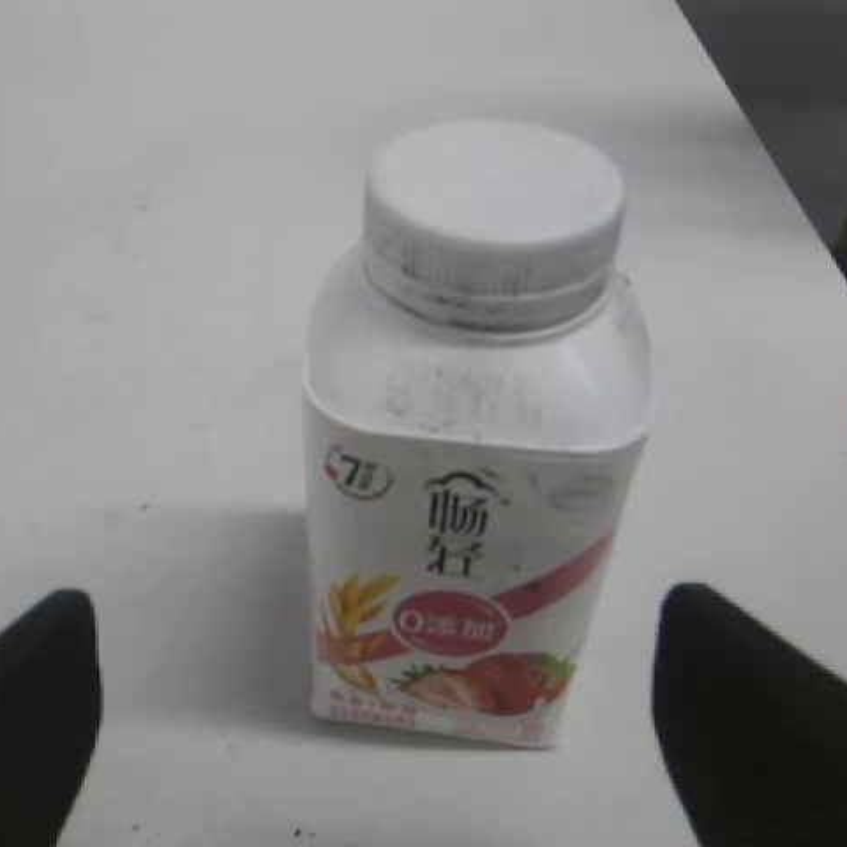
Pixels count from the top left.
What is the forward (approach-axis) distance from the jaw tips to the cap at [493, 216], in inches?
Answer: 0.9 inches forward.
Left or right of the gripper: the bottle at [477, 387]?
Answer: Hmm, right.
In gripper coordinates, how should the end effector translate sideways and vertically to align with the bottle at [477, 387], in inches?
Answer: You'd move 0.6 inches to the right and 1.2 inches up.
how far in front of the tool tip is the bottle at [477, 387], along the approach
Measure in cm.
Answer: Around 2.0 centimeters forward.
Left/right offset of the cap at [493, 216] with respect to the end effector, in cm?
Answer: 1.6 centimeters to the right, roughly.
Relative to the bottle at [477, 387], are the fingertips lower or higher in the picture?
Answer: In the picture, the fingertips appear lower than the bottle at [477, 387].
